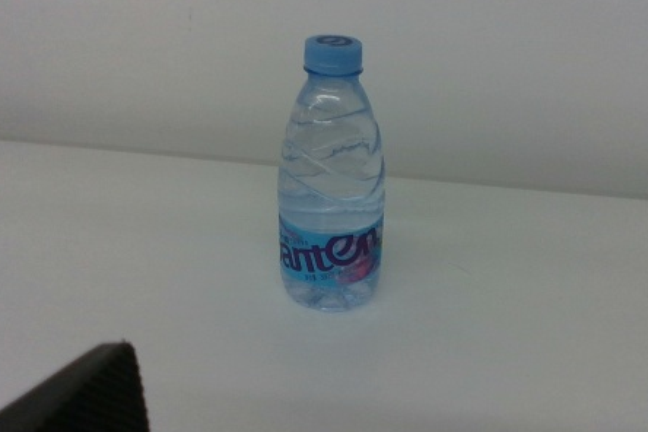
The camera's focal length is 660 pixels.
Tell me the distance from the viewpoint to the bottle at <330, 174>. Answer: 0.357m.
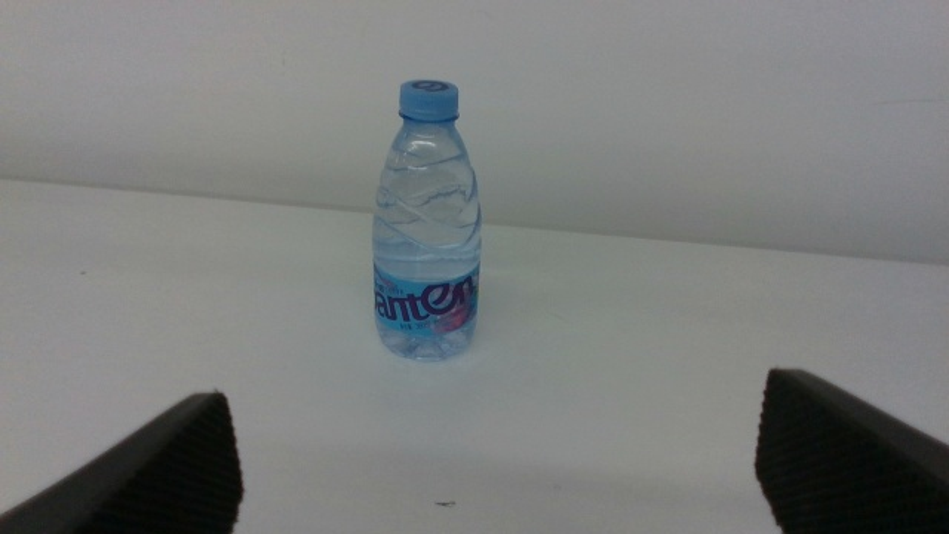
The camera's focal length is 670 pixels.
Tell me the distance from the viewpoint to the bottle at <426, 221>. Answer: 0.357m.
